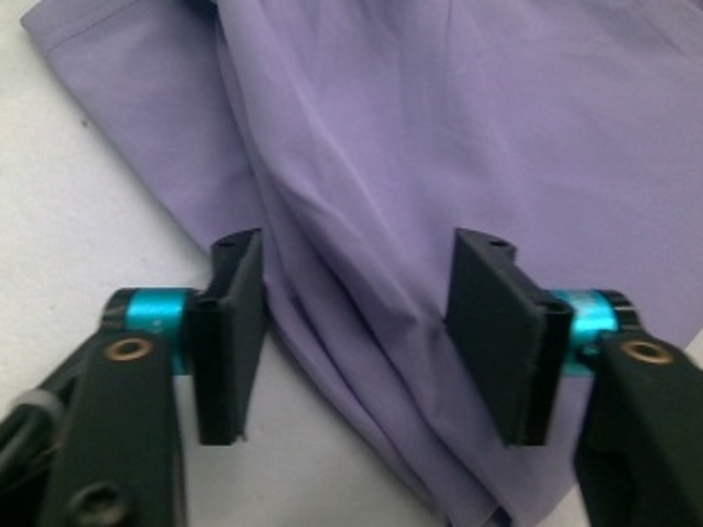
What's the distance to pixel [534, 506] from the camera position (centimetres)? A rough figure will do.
8 cm
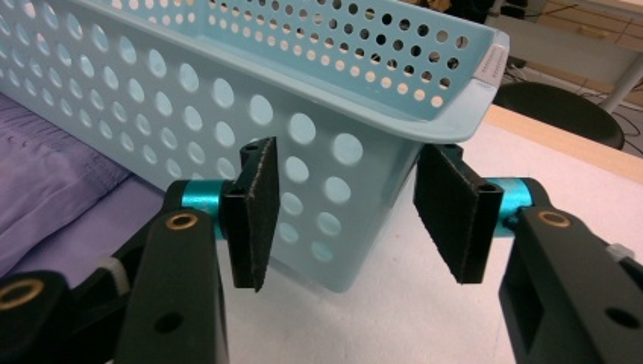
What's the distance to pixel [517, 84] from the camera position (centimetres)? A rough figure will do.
89 cm
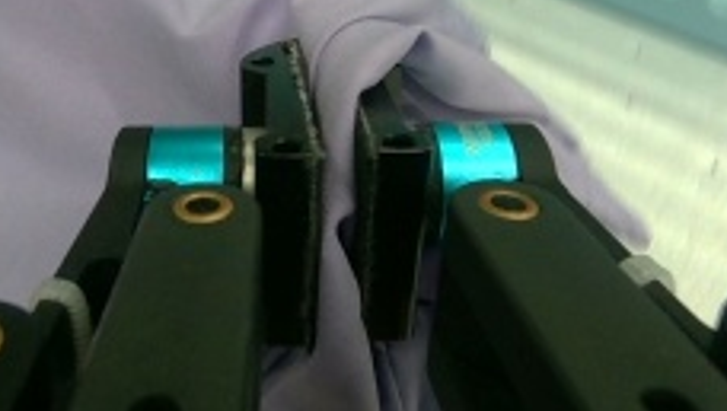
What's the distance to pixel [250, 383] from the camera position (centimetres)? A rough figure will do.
5 cm
